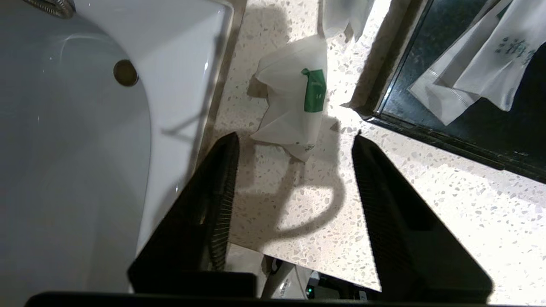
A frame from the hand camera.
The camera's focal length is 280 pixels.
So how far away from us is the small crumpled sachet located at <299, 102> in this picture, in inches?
roughly 7.4in

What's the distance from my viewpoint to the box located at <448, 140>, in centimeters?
roughly 19.8cm

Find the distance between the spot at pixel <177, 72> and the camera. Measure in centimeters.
roughly 44.7cm

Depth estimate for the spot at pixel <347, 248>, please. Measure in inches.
roughly 9.4in

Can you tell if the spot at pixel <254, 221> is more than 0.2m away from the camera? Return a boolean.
true

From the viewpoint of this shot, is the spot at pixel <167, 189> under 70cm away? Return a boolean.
true

